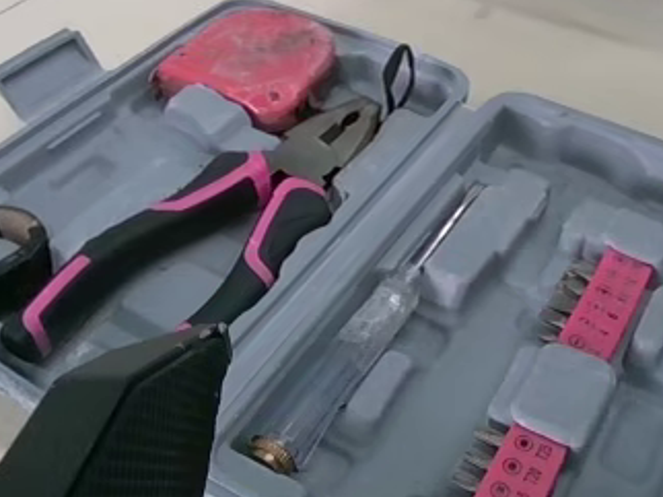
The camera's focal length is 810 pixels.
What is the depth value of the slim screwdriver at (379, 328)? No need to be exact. about 24 centimeters
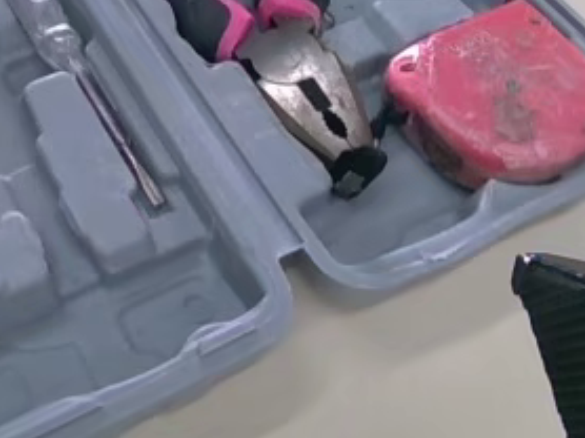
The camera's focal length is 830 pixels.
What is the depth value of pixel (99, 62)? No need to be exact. about 25 centimeters
